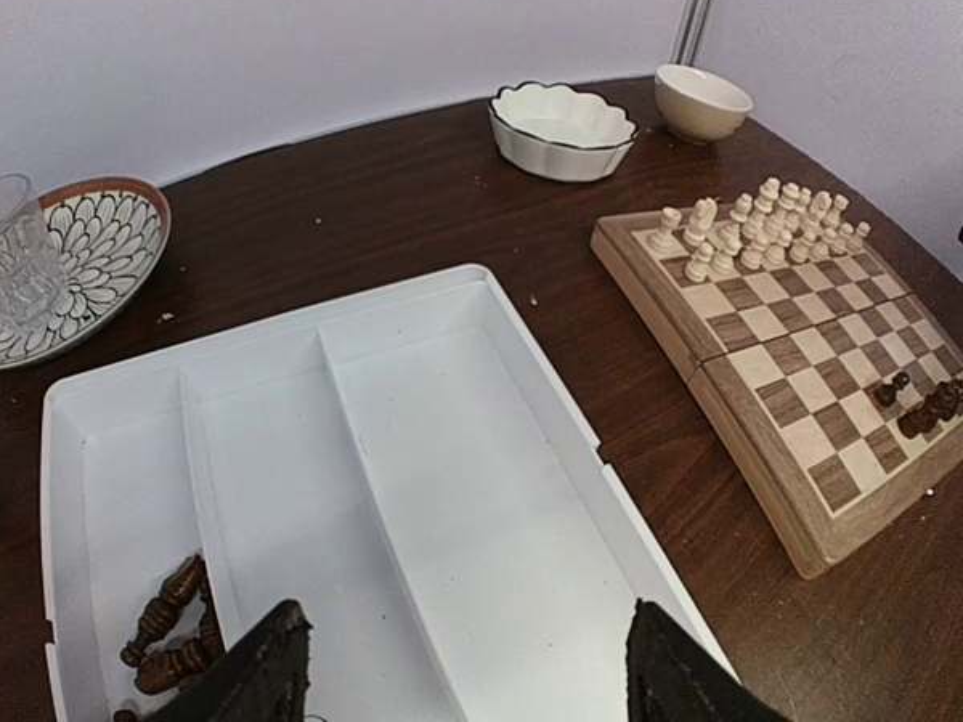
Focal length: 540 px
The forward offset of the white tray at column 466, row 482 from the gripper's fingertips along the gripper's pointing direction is 6 in.
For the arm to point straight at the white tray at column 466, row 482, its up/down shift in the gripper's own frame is 3 in down.
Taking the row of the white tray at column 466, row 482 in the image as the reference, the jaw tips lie below it.
